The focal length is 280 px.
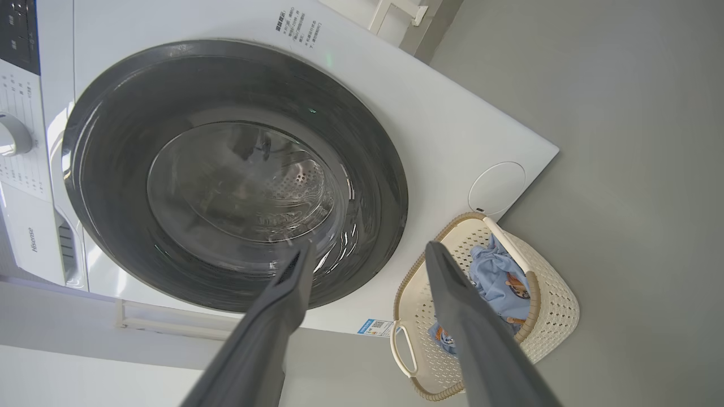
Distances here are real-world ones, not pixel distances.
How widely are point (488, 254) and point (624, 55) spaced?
380 millimetres

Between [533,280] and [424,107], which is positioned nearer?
[533,280]

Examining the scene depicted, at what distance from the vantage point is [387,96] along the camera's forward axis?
36.2cm

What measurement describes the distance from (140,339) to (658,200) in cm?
192.7

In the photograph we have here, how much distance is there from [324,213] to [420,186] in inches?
6.71

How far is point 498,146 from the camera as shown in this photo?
16.93 inches

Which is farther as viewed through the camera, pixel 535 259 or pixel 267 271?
pixel 267 271

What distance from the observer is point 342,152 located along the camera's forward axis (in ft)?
1.202

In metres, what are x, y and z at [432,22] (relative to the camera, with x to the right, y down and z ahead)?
(0.239, -0.631, 0.944)

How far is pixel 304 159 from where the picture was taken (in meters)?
0.418

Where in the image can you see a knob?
[11, 135]

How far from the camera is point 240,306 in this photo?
51.2 centimetres

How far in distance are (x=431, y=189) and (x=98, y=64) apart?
1.513 feet

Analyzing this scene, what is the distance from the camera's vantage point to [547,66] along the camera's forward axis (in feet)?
1.779

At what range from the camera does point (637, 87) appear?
0.382m

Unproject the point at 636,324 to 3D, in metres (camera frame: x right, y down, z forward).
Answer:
(0.325, 0.144, 0.314)

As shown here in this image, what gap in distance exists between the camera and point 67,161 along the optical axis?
30.9 cm

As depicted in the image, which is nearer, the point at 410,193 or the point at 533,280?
the point at 533,280
